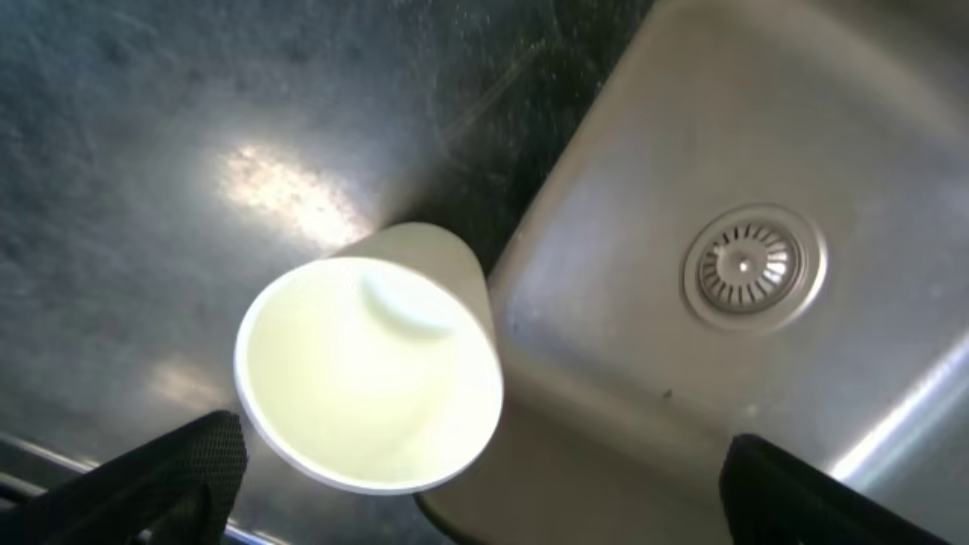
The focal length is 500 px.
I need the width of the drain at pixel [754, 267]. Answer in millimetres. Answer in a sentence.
For the drain at pixel [754, 267], the width is 63 millimetres.
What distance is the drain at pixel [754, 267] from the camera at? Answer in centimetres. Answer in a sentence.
The drain at pixel [754, 267] lies at roughly 21.9 centimetres from the camera.
